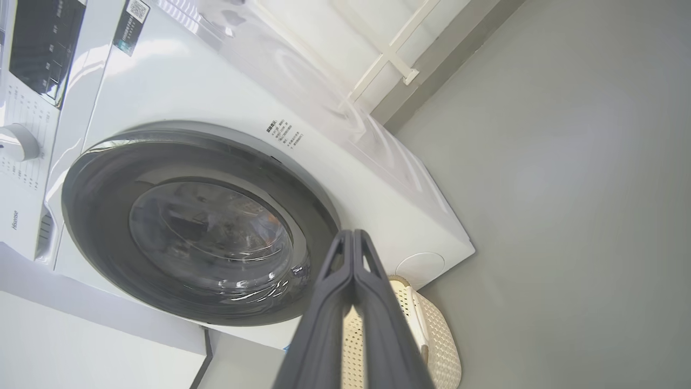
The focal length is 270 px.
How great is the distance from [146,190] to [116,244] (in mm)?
148

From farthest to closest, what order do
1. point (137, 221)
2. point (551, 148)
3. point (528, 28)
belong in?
point (528, 28) > point (551, 148) > point (137, 221)

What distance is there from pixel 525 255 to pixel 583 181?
17.8 cm

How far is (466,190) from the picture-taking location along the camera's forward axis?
0.714 metres

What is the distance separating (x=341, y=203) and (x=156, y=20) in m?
0.342

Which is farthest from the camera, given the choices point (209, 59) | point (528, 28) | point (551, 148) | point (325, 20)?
point (325, 20)

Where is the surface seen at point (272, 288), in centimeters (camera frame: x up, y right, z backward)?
(-15.7, -15.3, -57.1)

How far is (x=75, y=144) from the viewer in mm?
379

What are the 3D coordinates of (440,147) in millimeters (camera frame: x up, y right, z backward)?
(235, 330, -905)

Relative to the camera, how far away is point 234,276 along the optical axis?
59.0 centimetres

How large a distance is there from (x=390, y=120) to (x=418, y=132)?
176mm

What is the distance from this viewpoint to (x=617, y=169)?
0.453 meters

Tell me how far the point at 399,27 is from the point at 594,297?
1.197m

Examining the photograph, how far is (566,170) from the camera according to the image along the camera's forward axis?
527 millimetres

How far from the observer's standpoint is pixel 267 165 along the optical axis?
0.382 meters

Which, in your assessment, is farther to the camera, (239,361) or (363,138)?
(239,361)

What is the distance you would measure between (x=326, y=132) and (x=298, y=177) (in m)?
0.082

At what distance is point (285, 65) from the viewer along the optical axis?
495 millimetres

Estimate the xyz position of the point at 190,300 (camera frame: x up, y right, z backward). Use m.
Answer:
(-0.188, -0.339, -0.583)

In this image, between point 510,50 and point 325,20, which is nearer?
point 510,50

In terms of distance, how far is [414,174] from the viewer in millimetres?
666

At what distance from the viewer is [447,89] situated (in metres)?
1.067

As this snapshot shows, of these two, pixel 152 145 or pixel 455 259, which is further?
pixel 455 259
